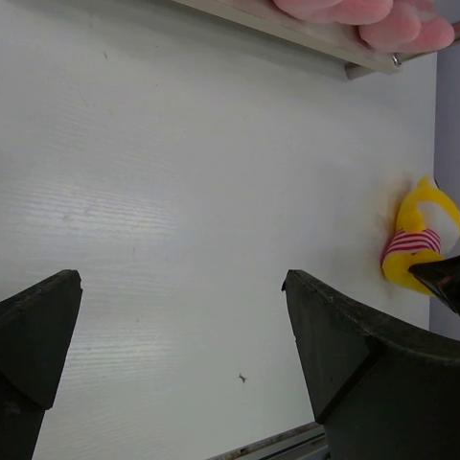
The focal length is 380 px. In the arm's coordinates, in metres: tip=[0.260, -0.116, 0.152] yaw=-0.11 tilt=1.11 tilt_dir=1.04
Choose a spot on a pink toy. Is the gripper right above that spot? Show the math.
Pink toy: pixel (412, 29)
Spot straight below the gripper: (56, 269)
Gap right in the picture ~ 0.294 m
Gap up in the picture ~ 0.231 m
Picture right, in the arm's axes = (cos(yaw), sin(yaw)) = (cos(-0.11), sin(-0.11)) = (0.994, -0.110)
Picture up, in the arm's axes = (-sin(yaw), cos(yaw)) = (0.110, 0.994)
Move = gap right * picture right + gap up * picture up = 0.294 * (0.994, -0.110) + 0.231 * (0.110, 0.994) = (0.318, 0.197) m
Target = tip + move = (0.260, -0.116) + (0.318, 0.197) = (0.578, 0.081) m
Distance to move = sqrt(0.318**2 + 0.197**2) = 0.374 m
Lined up (within 0.02 m)? 0.374 >= 0.02, so no
